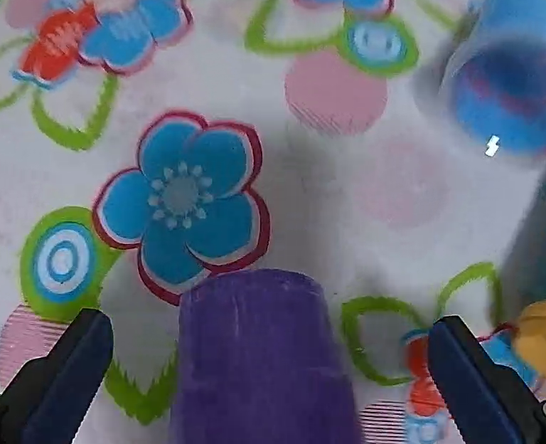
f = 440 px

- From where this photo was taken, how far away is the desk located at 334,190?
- 0.198 metres.
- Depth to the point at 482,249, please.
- 0.184 metres.
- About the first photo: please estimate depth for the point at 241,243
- 0.192 metres.
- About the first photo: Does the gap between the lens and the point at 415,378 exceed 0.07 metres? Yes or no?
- Yes.
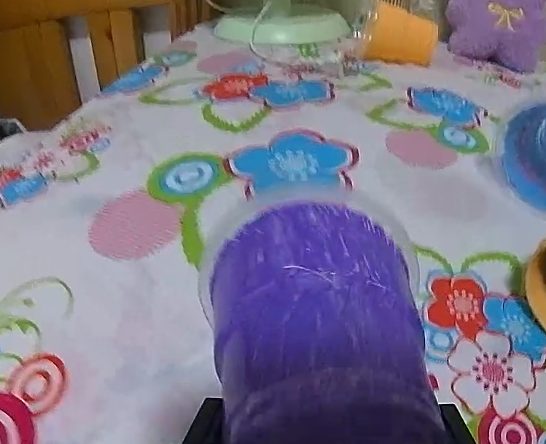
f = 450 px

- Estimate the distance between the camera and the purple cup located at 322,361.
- 0.082 metres.
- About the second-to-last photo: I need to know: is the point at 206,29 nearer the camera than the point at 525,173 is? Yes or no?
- No.
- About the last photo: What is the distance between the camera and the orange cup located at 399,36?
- 0.426 metres.
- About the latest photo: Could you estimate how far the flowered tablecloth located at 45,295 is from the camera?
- 0.205 metres.
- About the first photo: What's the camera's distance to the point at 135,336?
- 0.180 metres.
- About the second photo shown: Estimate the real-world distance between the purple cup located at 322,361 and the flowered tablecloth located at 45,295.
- 0.176 metres.
